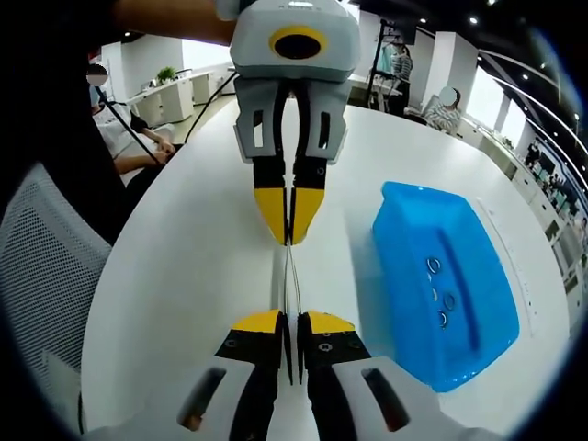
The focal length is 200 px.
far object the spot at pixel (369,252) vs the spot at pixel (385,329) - the spot at pixel (369,252)
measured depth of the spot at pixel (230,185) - 22.1 centimetres
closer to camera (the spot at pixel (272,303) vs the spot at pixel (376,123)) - the spot at pixel (272,303)
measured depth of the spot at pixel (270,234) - 17.6 centimetres
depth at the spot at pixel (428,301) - 8.8 centimetres
